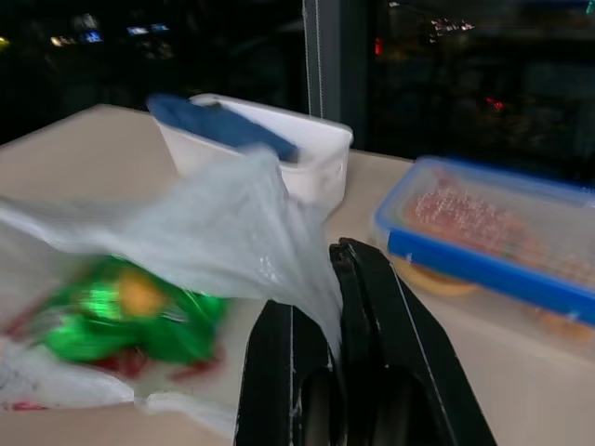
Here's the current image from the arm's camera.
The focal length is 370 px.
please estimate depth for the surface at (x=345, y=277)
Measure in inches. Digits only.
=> 2.8
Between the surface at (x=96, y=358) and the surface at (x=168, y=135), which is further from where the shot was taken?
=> surface at (x=168, y=135)
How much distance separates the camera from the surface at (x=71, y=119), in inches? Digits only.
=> 32.0
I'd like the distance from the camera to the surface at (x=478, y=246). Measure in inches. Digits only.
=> 11.0
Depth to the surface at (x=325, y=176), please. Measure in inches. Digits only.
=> 15.2
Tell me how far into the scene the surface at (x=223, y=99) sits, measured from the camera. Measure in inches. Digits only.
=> 20.0
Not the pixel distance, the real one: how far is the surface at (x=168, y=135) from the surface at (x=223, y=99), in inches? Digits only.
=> 3.8
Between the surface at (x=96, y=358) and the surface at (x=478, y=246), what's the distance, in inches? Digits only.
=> 11.0
